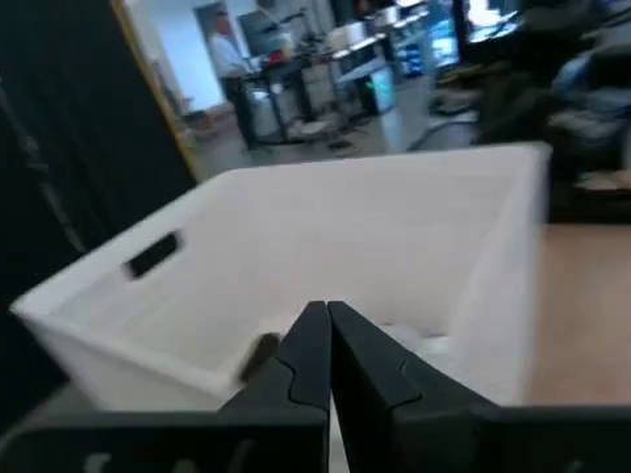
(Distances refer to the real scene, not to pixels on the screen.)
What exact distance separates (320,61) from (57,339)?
174.33 inches

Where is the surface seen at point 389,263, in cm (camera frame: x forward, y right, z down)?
(45.6, 7.7, 2.9)

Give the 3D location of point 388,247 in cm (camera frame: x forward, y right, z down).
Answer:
(45.0, 7.5, 1.2)

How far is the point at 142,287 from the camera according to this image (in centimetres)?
43.4

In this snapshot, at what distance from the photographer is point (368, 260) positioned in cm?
46.9

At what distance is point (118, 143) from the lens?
6.636 feet

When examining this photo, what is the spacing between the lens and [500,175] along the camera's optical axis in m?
0.37

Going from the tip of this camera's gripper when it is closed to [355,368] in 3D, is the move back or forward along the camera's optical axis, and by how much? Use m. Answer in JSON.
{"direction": "back", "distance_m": 0.033}

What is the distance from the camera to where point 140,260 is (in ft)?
1.48

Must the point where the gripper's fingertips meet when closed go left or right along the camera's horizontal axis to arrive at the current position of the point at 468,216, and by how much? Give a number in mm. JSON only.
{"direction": "right", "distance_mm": 136}

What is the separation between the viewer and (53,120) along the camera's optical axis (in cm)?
176.6

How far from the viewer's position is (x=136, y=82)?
6.841ft

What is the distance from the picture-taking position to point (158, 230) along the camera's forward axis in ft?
1.50

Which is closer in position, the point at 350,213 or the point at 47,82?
the point at 350,213

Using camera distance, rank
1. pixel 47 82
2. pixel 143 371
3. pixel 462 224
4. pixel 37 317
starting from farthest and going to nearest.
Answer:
pixel 47 82 → pixel 462 224 → pixel 37 317 → pixel 143 371

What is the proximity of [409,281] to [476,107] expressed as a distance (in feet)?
0.65

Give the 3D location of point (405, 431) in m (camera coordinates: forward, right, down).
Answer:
(0.056, 0.012, 0.025)

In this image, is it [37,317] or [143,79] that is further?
[143,79]

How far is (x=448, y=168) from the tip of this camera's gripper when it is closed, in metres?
0.32

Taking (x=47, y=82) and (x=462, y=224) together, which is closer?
(x=462, y=224)

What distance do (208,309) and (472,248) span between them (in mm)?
302

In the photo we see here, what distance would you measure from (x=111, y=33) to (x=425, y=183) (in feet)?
6.97

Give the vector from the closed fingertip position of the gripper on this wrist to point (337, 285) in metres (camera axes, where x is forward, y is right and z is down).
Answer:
(0.395, 0.023, 0.038)

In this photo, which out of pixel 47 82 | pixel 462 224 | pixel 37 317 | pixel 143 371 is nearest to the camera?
pixel 143 371

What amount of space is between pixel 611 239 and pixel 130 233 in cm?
61.5

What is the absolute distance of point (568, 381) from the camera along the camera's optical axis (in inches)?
16.46

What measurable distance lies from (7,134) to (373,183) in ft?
5.75
